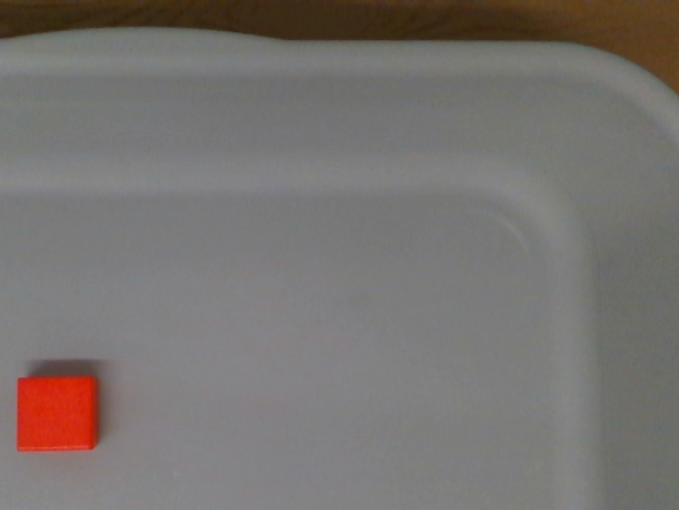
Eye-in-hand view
(1) What gripper opening do I need for the small square red block? Report lengths in mm.
Solution: 46 mm
(2) Range to the big pale grey plastic tray? Report lengths in mm.
Solution: 520 mm
(3) Camera distance of the small square red block? Report lengths in mm.
Solution: 487 mm
